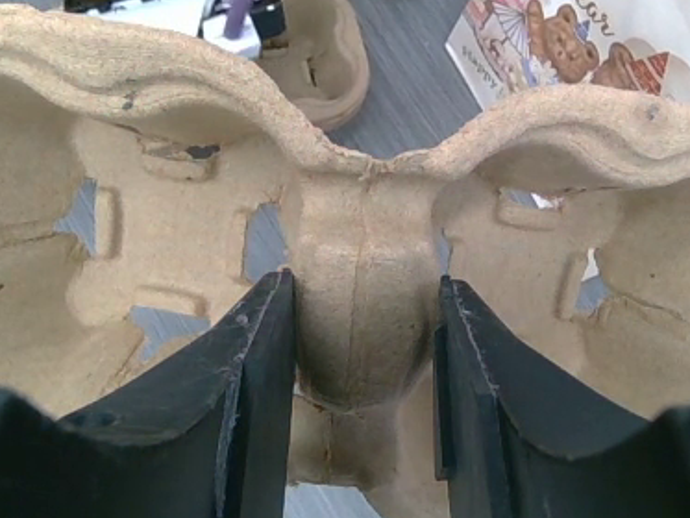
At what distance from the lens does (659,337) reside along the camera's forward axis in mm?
176

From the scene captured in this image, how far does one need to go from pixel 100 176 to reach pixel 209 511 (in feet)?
0.442

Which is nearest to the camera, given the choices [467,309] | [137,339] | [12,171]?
[467,309]

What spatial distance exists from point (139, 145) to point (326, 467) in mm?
89

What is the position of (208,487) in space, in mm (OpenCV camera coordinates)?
(-12, 20, 65)

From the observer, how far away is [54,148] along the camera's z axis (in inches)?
7.01

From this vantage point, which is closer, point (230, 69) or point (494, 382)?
point (494, 382)

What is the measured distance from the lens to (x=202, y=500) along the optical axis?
0.064 m

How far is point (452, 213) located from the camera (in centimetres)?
17.6

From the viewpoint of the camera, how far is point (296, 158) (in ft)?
0.448

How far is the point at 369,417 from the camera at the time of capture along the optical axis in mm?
152

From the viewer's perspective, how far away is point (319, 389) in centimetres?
14.9

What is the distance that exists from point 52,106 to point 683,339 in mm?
158

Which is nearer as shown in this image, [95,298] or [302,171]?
[302,171]

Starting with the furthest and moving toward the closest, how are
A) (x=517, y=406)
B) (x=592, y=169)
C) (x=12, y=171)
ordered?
(x=12, y=171) → (x=592, y=169) → (x=517, y=406)

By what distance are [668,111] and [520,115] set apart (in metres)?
0.031

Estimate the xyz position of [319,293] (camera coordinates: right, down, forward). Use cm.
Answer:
(-0.5, 0.6, 14.2)

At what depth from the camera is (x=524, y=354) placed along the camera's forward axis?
0.326 ft

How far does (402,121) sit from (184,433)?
48.4cm

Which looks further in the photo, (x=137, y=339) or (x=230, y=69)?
(x=137, y=339)

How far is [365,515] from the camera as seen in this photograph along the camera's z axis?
0.473 m

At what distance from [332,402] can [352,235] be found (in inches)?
1.37

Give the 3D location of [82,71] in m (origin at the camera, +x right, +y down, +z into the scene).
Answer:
(-0.049, -0.035, 0.135)
